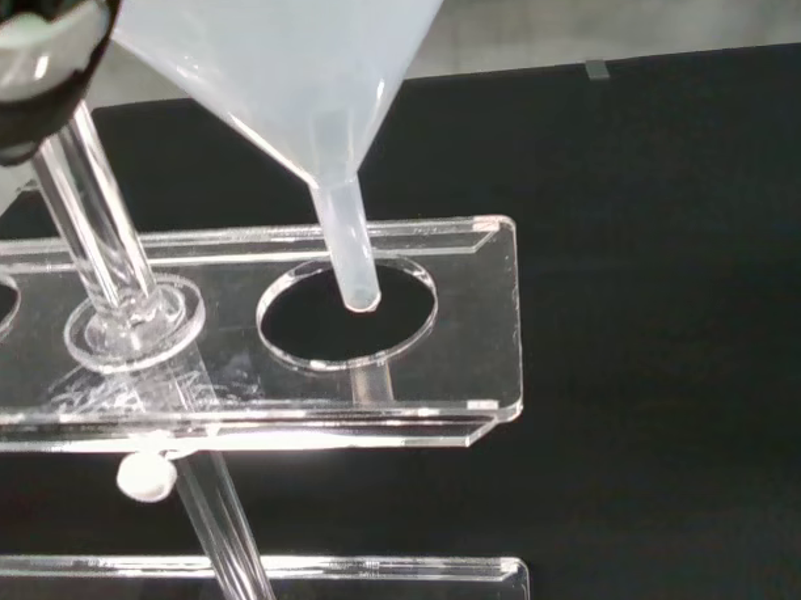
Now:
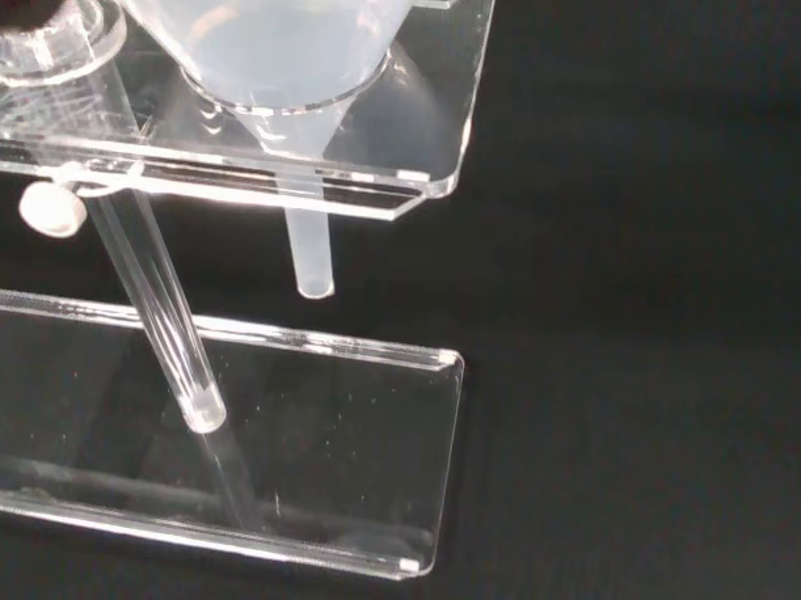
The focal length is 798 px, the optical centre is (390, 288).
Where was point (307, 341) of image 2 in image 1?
[366, 567]
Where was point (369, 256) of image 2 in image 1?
[413, 470]
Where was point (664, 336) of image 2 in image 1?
[717, 512]
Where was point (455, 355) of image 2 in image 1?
[517, 562]
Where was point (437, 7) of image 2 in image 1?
[464, 252]
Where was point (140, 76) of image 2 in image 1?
[228, 349]
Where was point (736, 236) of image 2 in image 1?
[761, 403]
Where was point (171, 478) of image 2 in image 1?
out of view
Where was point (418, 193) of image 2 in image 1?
[490, 419]
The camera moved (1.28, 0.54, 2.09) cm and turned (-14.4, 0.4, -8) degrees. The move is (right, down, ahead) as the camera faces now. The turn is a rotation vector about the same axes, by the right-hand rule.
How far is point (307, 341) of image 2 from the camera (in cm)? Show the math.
Match in image 1: (366, 567)
Lens distortion: small
Corrected for the turn = (366, 567) rotated by (14.4, -0.4, 8) degrees = (339, 351)
Shift in x = 339 − 307 = 32 px
Pixels from centre = 339 − 390 = -51 px
Depth = (focal length × move right − pixels from centre × move ahead) ÷ shift = (798 × 1.28 − (-51) × 2.09) ÷ 32 = (1021.44 − (-106.59)) ÷ 32 = 1128.03 ÷ 32 = 35.3 cm
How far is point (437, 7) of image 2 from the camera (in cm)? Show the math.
Match in image 1: (464, 252)
Lens distortion: small
Corrected for the turn = (464, 252) rotated by (14.4, -0.4, 8) degrees = (480, 56)
Shift in y = 56 − 7 = 49 px
Pixels from centre = 56 − 288 = -232 px
Depth = (focal length × move down − pixels from centre × move ahead) ÷ shift = (798 × 0.54 − (-232) × 2.09) ÷ 49 = (430.92 − (-484.88)) ÷ 49 = 915.8 ÷ 49 = 18.7 cm
